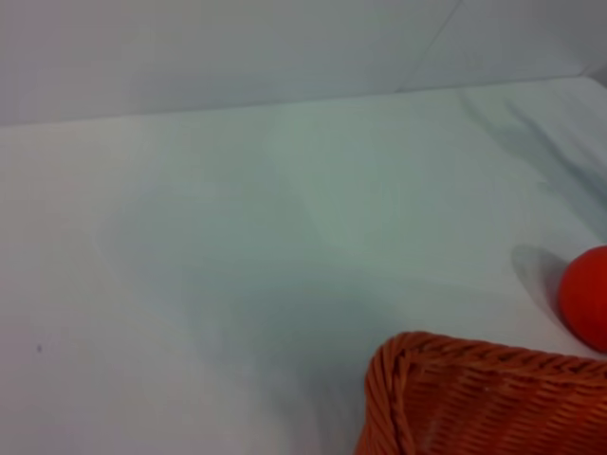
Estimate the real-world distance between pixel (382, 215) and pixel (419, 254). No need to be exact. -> 0.04 meters
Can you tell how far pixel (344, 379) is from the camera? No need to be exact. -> 0.34 meters
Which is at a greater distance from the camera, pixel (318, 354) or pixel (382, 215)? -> pixel (382, 215)
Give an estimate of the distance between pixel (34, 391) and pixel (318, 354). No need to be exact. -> 0.15 meters
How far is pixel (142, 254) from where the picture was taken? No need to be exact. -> 0.33 meters
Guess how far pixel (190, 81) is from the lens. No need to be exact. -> 0.40 meters
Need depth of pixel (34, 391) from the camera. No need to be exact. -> 0.26 meters
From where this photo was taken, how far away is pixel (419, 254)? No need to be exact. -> 0.43 meters
